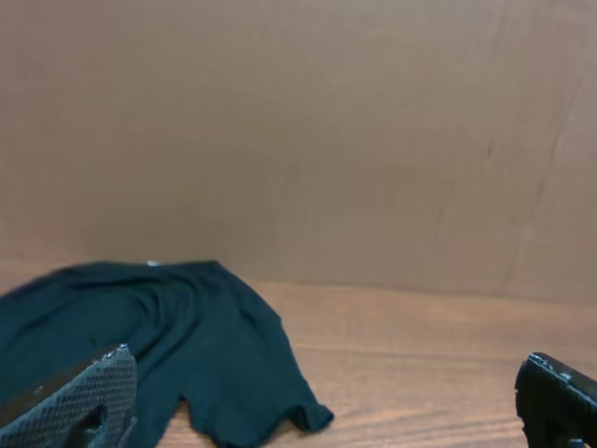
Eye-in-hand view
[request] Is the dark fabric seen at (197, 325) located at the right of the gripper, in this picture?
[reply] No.
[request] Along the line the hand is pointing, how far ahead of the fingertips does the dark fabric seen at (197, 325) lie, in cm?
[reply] Roughly 31.1 centimeters.
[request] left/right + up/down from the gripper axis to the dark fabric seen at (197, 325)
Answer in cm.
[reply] 16.0 centimeters left, then 24.9 centimeters down.
